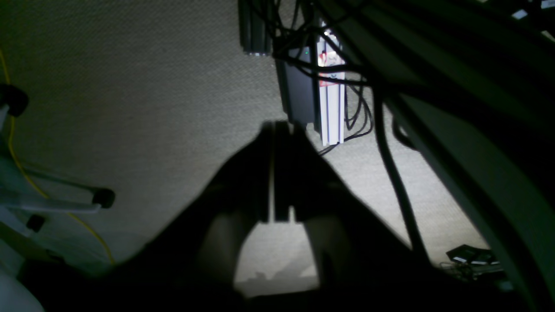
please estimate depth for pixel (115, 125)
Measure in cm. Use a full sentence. From the viewpoint of this photo, pixel (115, 125) is 73 centimeters away.
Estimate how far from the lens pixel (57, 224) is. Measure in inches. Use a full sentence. Seen from the camera, pixel (57, 224) lies at a depth of 42 inches.
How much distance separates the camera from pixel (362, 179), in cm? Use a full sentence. The range from the camera to pixel (362, 179) is 88 centimeters.
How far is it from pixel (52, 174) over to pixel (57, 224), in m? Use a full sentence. In the real scene, pixel (52, 174) and pixel (57, 224) are separated by 0.36 meters, point to point.
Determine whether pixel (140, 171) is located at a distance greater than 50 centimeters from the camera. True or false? true
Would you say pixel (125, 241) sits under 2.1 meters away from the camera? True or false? true
